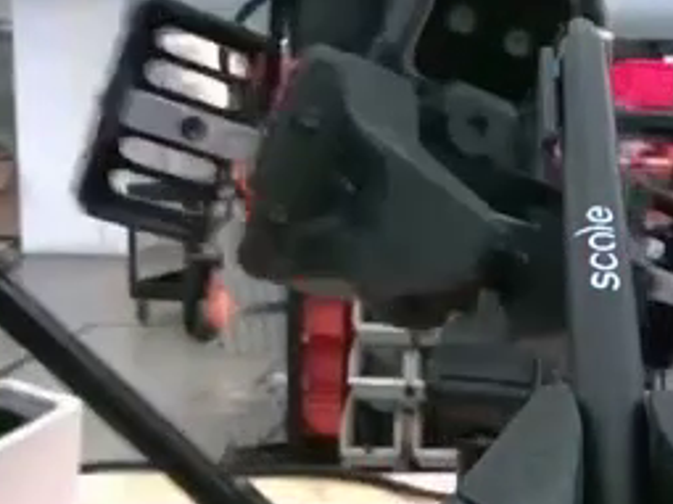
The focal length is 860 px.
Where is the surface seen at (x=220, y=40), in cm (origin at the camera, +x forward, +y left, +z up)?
(23.3, 2.8, 5.4)

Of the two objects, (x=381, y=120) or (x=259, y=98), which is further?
(x=259, y=98)

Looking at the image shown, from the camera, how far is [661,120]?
2.02 meters

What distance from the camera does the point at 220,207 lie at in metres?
0.23

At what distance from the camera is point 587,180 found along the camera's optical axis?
0.13 meters

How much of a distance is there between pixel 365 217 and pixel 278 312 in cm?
242.3

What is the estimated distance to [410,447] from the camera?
2125 mm

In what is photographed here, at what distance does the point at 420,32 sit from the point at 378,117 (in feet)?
0.17

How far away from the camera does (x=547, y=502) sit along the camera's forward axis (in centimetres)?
7.0

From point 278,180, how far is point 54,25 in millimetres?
5554

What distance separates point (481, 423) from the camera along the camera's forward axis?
0.52 metres

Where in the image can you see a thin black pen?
(592,420)

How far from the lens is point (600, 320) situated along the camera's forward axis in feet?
0.35

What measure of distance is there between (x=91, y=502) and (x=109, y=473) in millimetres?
60

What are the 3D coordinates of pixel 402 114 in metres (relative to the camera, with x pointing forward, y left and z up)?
(0.222, -0.018, 0.035)

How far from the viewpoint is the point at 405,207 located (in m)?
0.18
